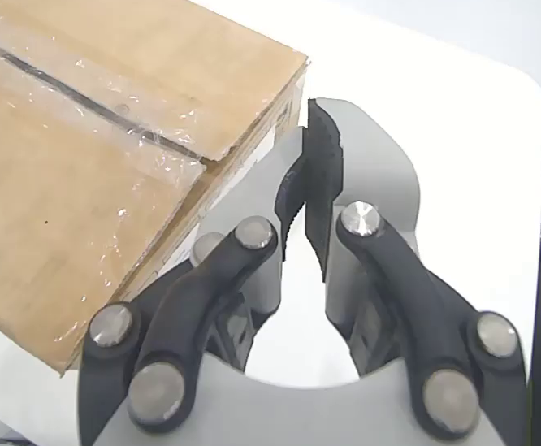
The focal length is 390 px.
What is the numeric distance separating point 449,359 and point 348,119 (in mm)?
64

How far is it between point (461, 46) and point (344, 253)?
1408 mm

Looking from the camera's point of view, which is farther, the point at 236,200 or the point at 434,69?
the point at 434,69

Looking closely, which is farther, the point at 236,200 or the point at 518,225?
the point at 518,225

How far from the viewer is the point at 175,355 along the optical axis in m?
0.069

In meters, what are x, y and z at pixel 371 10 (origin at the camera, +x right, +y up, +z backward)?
(0.339, 0.738, -1.226)

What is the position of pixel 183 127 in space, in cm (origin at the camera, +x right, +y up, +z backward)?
(-5.0, 5.2, -21.4)

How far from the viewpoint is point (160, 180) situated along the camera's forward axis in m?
0.205

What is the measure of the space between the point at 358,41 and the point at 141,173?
33.6cm

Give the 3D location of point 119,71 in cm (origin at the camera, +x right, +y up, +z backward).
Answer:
(-9.0, 8.7, -22.1)

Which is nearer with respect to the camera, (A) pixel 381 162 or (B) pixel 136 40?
(A) pixel 381 162

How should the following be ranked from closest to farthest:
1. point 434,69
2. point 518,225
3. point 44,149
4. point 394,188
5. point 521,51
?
point 394,188
point 44,149
point 518,225
point 434,69
point 521,51

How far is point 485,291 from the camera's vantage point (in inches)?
13.47

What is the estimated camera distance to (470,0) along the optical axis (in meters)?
1.266

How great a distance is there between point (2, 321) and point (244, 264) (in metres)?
0.152

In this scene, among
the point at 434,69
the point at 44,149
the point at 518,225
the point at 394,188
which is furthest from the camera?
the point at 434,69

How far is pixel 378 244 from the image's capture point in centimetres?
8.1

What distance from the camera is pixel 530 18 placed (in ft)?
4.098

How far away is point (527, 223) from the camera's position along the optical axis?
36.0 centimetres

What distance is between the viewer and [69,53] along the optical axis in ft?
0.733

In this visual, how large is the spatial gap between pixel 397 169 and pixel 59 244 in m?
0.164

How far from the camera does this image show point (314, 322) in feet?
1.110
